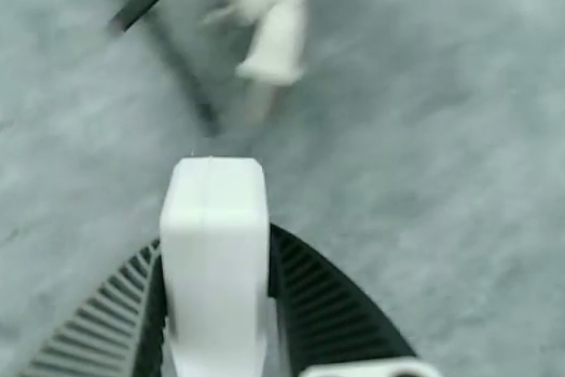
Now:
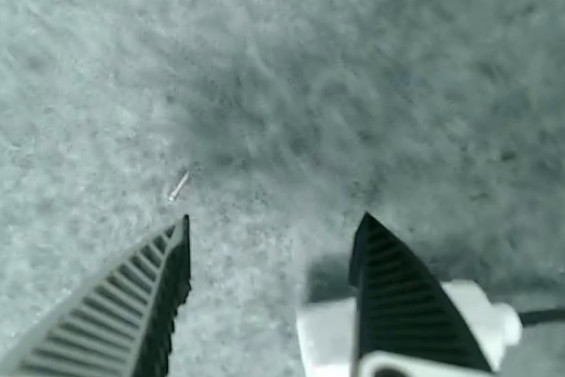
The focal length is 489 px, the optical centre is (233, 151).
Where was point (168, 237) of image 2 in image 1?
on the gripper
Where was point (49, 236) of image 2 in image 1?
out of view
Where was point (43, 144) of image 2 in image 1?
out of view
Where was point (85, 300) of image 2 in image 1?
on the gripper
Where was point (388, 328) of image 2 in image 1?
on the gripper
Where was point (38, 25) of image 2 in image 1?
out of view
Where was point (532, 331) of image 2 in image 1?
hidden
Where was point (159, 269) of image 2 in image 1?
on the gripper
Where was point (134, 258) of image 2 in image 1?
on the gripper
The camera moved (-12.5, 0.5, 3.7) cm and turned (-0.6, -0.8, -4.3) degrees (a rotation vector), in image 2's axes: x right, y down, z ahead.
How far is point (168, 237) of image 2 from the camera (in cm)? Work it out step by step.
Match in image 1: it moves with the camera, so can't triangulate
Estimated depth ≈ 11.2 cm
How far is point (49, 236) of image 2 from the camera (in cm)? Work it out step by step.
Match in image 1: out of view, so can't triangulate
Estimated depth ≈ 13.1 cm
